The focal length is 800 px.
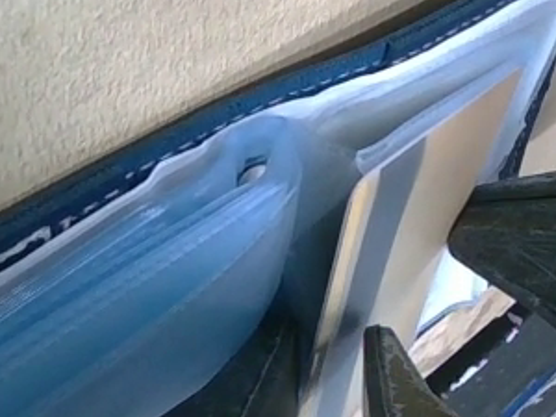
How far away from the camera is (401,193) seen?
14.5cm

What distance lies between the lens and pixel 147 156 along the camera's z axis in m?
0.102

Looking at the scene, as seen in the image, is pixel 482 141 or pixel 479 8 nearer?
pixel 479 8

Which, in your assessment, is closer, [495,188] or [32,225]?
[32,225]

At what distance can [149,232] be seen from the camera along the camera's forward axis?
0.108 metres

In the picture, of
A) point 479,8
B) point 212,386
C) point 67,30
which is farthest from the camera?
point 479,8

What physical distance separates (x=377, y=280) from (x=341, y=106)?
0.047 metres

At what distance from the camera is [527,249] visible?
158 millimetres

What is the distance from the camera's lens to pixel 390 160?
0.136m

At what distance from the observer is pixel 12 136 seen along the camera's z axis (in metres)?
0.091

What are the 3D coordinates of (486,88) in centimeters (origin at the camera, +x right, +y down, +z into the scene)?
(3.9, -2.3, 14.7)

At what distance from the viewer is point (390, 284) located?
163 mm

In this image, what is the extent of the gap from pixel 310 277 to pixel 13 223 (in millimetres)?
59

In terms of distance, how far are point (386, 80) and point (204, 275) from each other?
0.041m

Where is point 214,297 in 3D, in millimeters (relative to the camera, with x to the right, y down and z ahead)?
(-10, 14, 126)

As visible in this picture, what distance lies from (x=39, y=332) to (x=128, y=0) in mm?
42

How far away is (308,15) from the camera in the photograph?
0.112m

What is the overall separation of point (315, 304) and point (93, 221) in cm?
5.5

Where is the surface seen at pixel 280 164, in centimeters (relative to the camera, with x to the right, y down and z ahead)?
(0.1, -0.7, 12.1)

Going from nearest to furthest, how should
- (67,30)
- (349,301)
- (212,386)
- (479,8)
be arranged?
(67,30)
(212,386)
(479,8)
(349,301)

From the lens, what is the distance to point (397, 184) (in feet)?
0.464

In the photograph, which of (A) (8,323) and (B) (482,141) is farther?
(B) (482,141)
